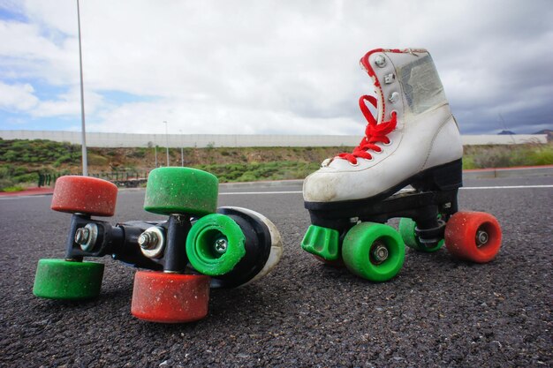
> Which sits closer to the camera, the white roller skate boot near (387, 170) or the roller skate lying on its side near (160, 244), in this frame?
roller skate lying on its side
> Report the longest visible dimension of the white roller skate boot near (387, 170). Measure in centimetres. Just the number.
31.8
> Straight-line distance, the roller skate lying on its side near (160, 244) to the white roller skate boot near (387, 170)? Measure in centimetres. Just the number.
30.4
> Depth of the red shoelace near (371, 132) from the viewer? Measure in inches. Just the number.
25.1
